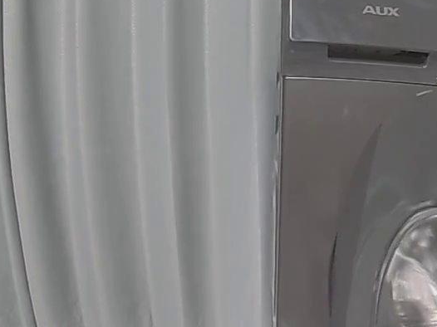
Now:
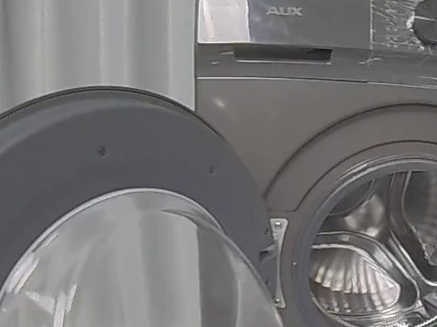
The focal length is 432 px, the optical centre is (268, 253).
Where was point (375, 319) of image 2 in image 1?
[432, 326]
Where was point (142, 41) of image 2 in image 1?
[180, 39]
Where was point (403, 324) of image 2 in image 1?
out of view
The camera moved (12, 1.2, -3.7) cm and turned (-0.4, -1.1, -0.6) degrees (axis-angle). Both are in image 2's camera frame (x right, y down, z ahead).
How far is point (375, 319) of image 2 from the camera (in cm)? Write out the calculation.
Match in image 1: (432, 326)
Lens distortion: too large to triangulate
Depth: about 77.6 cm
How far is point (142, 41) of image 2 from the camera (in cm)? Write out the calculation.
Match in image 1: (180, 39)
Lens distortion: too large to triangulate
Depth: about 95.2 cm
